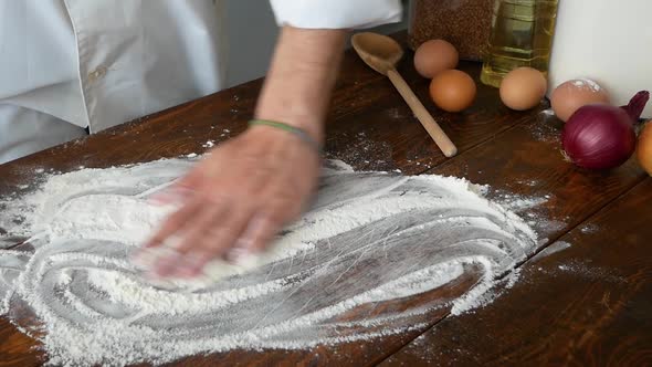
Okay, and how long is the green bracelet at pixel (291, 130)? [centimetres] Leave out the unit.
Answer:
6.9
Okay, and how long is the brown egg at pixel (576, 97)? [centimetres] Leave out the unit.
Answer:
5.6
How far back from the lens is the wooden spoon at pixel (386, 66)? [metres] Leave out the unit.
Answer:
1.248
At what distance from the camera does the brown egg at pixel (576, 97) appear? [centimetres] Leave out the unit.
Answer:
113.4
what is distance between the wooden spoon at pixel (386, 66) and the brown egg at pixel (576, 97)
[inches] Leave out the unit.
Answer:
8.9
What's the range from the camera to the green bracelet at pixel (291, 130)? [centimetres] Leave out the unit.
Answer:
102.4
